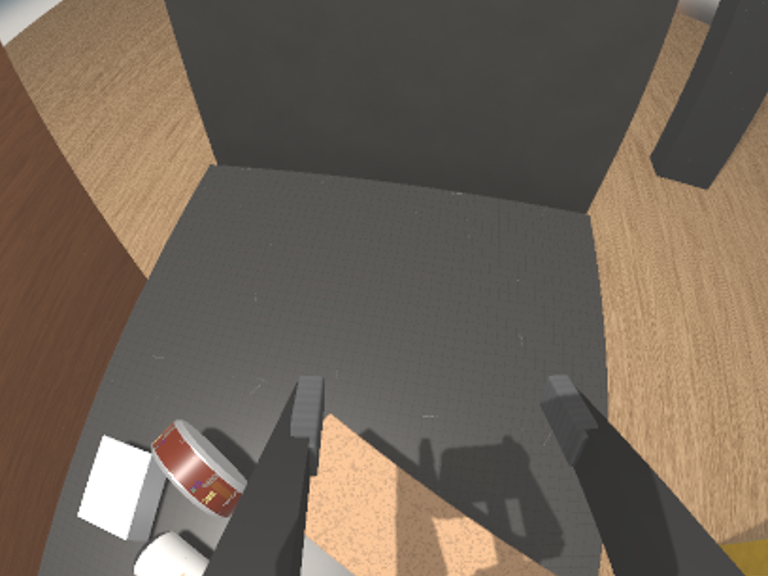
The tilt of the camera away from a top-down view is 32°.
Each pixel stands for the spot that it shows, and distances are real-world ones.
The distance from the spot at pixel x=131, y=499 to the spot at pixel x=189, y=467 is 9 centimeters.
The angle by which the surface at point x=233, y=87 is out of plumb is 0°.
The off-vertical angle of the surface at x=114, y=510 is 90°.
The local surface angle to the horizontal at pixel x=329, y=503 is 0°.
